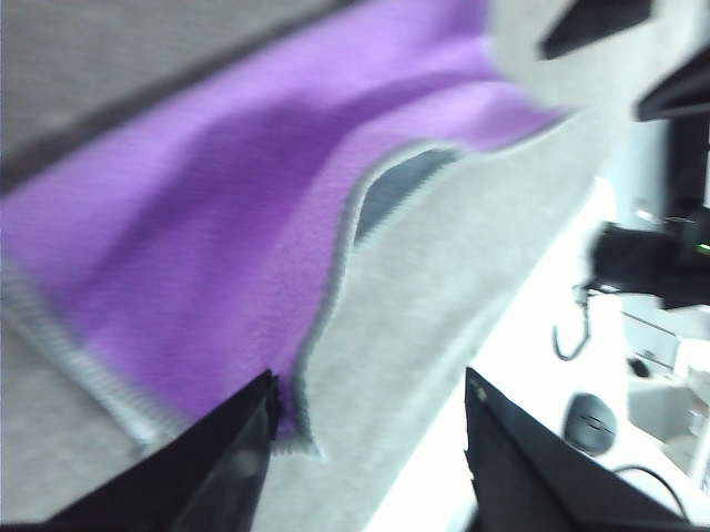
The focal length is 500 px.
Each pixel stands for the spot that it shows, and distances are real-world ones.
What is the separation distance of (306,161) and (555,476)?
152 mm

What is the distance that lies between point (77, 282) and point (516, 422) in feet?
0.394

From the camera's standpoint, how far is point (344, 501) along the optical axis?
27.3 cm

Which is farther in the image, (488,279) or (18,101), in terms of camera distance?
(488,279)

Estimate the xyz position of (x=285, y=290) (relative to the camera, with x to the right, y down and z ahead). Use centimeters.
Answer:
(-3.1, 1.0, 18.7)

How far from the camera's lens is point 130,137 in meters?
0.149

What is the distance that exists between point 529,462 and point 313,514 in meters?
0.204

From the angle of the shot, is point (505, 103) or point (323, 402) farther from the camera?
point (505, 103)

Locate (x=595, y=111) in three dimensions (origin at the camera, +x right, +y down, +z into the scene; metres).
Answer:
(0.204, -0.139, 0.457)

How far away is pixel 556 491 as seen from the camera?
75 mm

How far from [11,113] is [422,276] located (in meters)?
0.211

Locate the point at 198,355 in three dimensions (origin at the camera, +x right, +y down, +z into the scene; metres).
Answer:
(-0.060, 0.031, 0.176)

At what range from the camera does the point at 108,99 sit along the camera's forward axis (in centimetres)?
15.6

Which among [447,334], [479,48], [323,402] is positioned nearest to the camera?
[323,402]

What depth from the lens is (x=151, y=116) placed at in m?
0.154

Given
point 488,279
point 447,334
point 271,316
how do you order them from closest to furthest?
point 271,316 < point 447,334 < point 488,279

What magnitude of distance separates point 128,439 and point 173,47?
0.444 feet

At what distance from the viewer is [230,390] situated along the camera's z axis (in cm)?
18.2

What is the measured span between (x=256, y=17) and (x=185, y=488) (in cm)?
17.1

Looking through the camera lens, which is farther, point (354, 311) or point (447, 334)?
point (447, 334)

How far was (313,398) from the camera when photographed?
9.64 inches

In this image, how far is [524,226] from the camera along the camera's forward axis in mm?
387

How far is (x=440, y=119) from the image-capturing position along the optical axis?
0.841 ft
